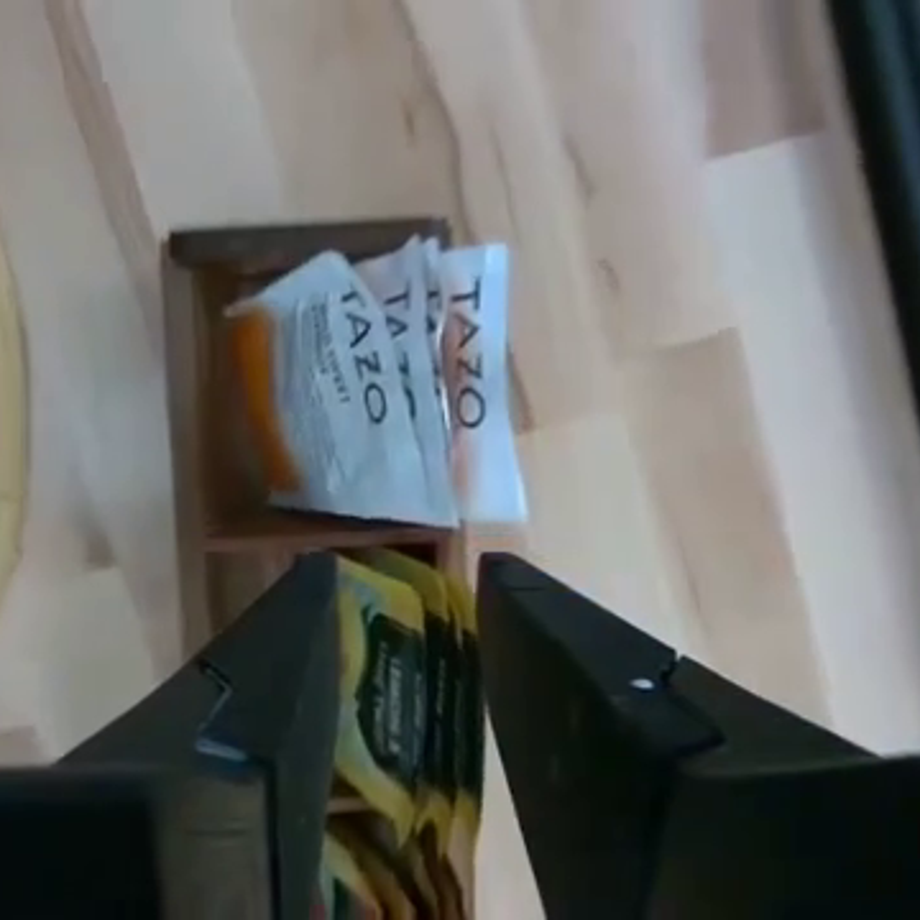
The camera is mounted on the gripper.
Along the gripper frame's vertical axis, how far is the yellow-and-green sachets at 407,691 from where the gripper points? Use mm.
69 down
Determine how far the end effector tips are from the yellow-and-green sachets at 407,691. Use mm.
101
